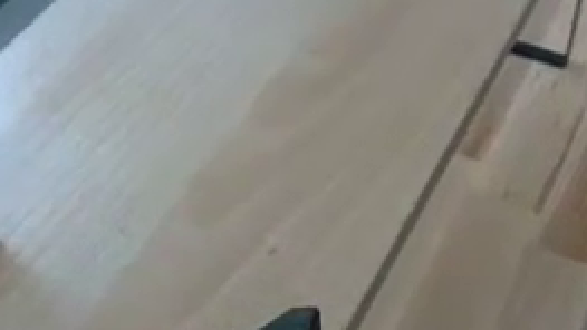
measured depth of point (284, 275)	0.248 m
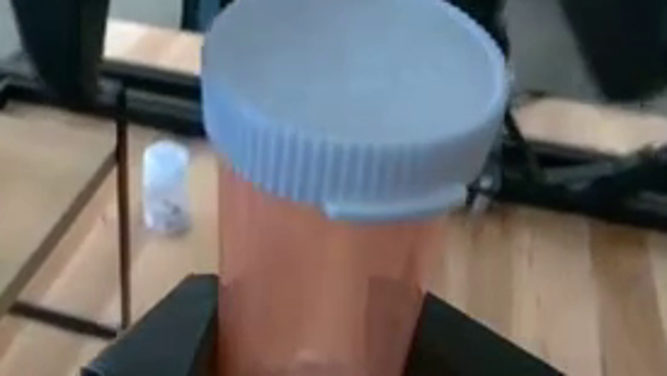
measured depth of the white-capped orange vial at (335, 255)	0.072 m
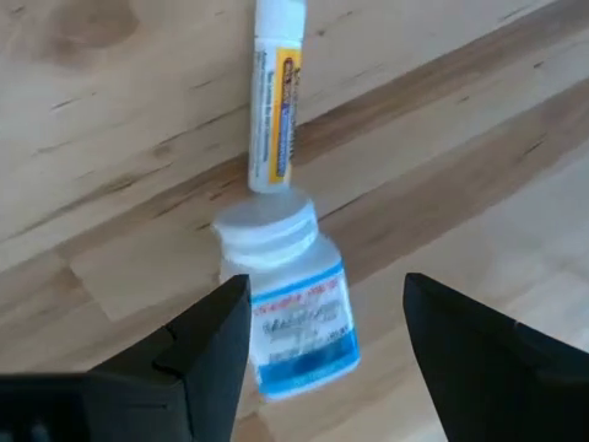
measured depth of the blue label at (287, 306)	0.150 m
